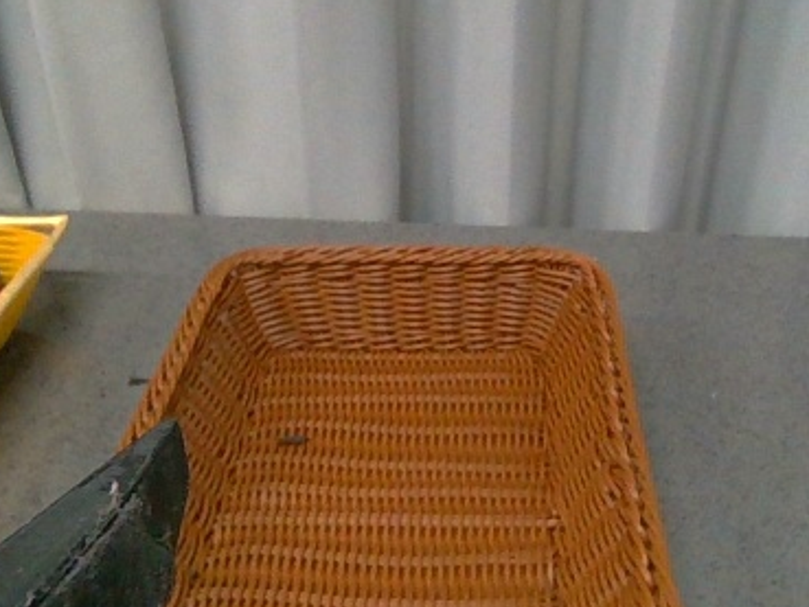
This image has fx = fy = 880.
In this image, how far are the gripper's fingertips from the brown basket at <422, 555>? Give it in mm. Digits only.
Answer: 343
